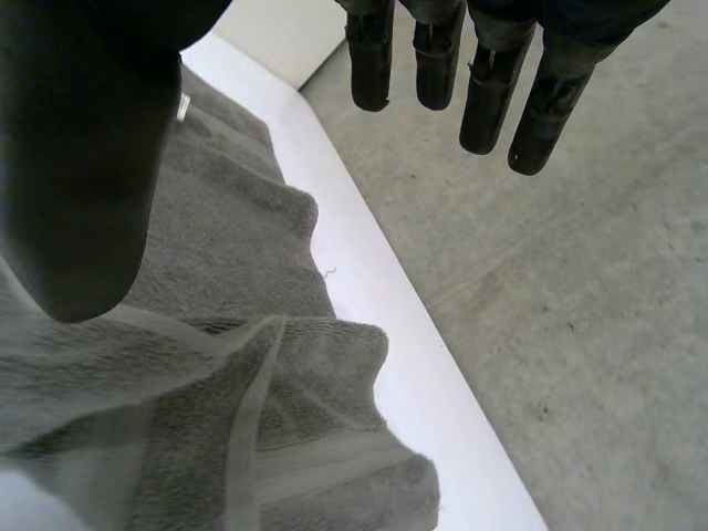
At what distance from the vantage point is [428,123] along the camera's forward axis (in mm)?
762

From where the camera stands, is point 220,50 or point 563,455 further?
point 220,50

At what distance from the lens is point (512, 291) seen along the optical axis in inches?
24.94

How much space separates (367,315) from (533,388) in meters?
0.259

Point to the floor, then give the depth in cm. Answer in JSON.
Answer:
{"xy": [576, 332], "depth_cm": 57.7}

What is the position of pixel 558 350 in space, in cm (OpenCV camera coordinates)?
(28.1, 11.9, 58.6)

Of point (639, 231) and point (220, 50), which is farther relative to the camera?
point (220, 50)

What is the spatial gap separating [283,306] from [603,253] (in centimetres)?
43.5

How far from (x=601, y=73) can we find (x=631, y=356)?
15.38 inches

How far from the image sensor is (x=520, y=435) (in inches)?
23.50

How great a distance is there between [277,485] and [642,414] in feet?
1.549

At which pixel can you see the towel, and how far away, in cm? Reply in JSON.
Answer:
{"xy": [222, 288], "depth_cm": 36.1}

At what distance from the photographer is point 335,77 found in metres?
0.915

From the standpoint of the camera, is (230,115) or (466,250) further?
(466,250)

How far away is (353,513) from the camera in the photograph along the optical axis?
11.71 inches

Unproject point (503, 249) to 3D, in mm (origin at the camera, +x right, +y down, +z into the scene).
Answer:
(230, -18, 651)

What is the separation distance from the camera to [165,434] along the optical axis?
240 millimetres

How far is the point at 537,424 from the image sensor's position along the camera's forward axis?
587 millimetres

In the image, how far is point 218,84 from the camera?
63.4cm
